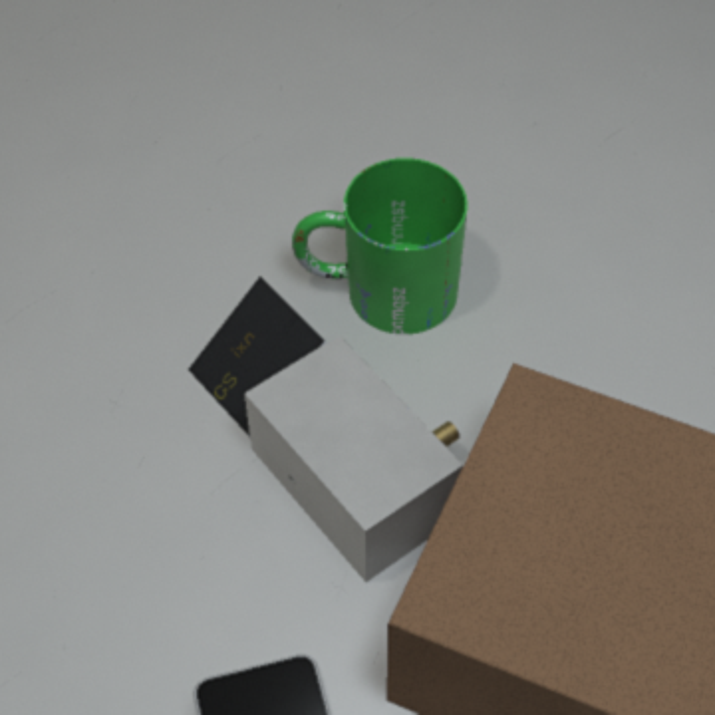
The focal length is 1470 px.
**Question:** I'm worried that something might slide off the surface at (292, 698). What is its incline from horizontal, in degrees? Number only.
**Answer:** 0

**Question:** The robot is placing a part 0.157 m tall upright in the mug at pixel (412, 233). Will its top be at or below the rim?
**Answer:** No.

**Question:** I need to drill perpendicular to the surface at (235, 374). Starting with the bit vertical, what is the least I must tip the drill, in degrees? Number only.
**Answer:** 37

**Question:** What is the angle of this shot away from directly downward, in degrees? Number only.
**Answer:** 36

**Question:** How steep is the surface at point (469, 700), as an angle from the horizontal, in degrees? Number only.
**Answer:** 90

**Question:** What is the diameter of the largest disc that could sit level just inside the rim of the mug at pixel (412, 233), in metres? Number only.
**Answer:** 0.072

